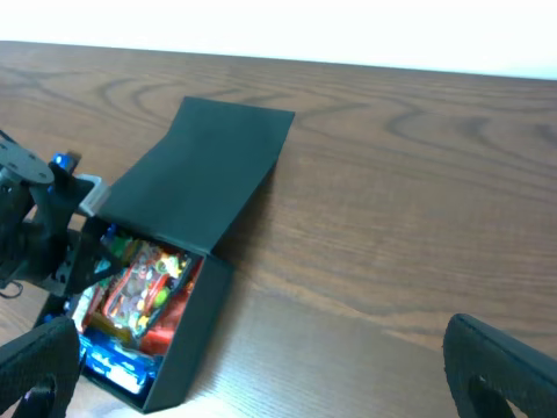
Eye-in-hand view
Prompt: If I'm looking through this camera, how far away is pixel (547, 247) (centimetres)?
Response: 41.3

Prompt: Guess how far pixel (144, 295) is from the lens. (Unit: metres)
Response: 0.441

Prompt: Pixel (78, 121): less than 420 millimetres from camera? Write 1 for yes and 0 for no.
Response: 0

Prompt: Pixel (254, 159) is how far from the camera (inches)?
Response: 21.1

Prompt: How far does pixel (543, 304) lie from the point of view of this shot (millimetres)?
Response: 396

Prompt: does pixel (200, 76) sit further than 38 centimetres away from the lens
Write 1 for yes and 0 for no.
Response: 1

